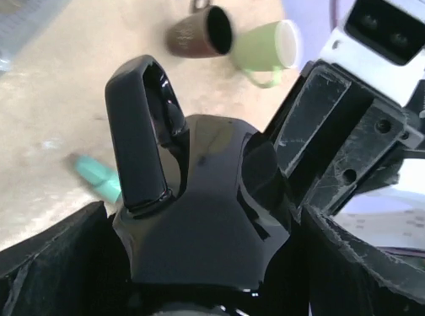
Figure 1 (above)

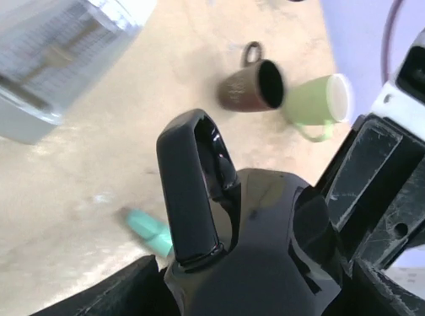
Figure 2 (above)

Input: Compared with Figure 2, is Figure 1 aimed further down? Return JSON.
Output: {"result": "yes"}
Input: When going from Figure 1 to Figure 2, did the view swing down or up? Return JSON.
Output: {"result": "up"}
